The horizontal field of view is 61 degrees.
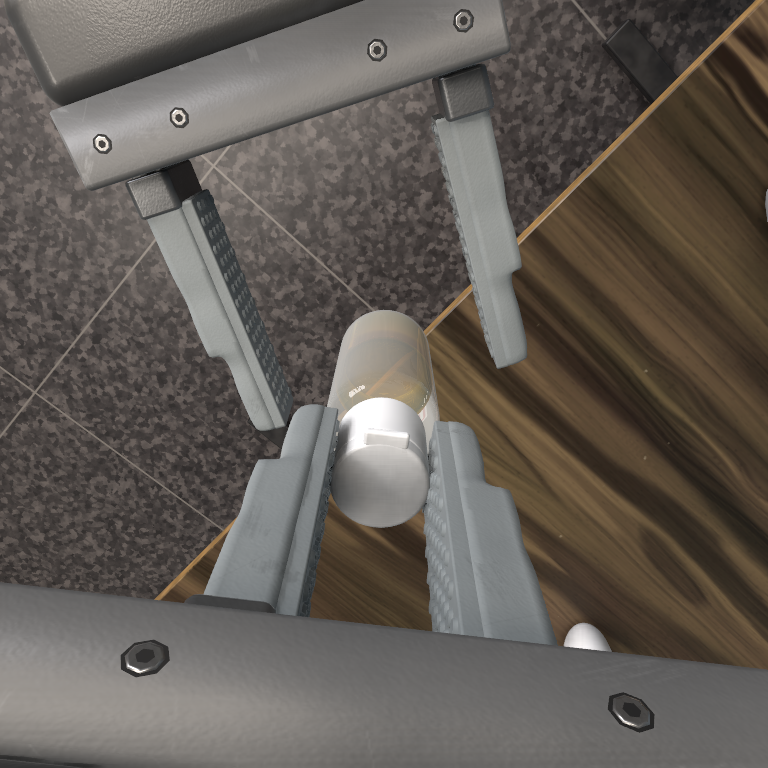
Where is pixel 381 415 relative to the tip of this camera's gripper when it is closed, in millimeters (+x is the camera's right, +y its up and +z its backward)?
(0, 9, 8)

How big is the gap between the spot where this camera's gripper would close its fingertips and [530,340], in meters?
0.339

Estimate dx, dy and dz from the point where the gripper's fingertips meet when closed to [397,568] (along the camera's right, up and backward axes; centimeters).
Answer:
(1.2, -14.3, -39.8)

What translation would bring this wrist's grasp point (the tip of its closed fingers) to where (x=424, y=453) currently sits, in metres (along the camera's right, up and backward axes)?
(0.010, 0.000, 0.012)

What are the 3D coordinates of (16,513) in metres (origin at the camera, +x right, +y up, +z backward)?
(-0.812, -0.286, -1.437)

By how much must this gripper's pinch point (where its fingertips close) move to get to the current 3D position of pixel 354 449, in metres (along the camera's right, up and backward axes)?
(-0.006, 0.002, 0.019)

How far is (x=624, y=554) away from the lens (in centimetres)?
55.1

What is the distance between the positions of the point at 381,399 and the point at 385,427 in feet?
0.052

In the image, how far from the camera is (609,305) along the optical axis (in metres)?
0.470

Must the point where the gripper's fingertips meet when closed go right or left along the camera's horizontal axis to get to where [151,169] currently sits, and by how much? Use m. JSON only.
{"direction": "left", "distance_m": 0.058}

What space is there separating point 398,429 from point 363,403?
0.68 inches

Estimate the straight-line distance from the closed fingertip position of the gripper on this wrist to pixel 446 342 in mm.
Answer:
326

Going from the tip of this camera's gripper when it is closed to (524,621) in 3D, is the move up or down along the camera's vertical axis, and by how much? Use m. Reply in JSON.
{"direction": "down", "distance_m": 0.019}

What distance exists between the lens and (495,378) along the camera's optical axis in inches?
19.40

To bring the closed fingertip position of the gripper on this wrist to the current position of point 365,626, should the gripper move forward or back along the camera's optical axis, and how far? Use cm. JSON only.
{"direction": "back", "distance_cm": 8.9}

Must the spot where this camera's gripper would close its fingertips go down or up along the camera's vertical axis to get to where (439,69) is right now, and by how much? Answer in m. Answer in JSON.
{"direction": "up", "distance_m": 0.091}

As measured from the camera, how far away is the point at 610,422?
50.5 cm

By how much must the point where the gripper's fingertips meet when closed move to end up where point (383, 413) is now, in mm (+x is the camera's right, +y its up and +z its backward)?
(0, 9, 7)

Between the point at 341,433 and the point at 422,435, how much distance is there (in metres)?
0.020

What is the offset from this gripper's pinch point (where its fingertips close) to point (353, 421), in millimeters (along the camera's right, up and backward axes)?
(-7, 7, 6)
